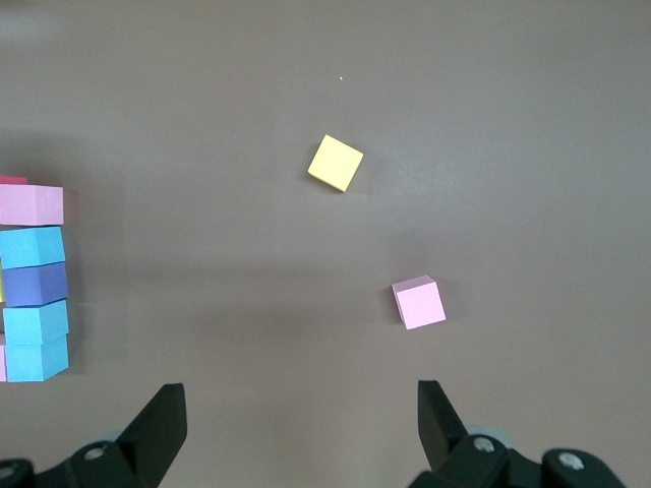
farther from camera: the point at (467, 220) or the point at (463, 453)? The point at (467, 220)
